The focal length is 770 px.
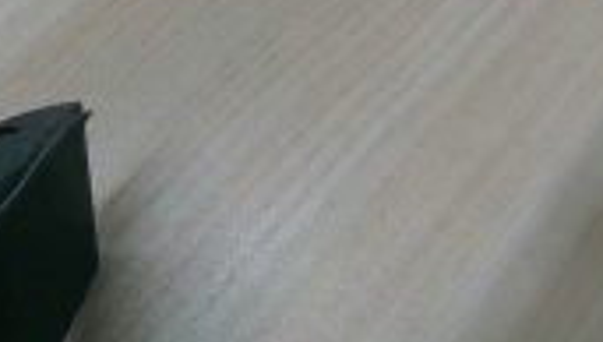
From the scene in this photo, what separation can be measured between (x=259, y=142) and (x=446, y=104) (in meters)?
0.029

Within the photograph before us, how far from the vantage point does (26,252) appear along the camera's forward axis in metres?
0.076

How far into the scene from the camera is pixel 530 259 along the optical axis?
106mm

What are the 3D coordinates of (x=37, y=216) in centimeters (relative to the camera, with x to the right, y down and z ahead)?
(-2.6, 0.4, 7.8)

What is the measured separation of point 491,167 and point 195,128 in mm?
44

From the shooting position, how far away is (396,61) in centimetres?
11.9

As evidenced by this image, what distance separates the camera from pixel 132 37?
12.2 cm

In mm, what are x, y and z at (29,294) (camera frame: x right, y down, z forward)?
(-26, 12, 77)

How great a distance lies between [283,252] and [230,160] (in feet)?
0.052

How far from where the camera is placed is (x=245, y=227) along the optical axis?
10.9 cm

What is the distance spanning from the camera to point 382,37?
0.121 metres

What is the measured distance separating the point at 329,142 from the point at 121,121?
0.031 metres

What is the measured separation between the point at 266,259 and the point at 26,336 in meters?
0.037

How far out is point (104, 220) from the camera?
0.360ft

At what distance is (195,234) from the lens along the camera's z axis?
10.9 centimetres

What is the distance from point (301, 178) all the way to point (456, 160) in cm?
2.3

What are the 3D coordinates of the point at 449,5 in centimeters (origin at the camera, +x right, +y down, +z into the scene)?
(2.4, -2.7, 12.3)

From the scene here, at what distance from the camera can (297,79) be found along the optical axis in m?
0.118
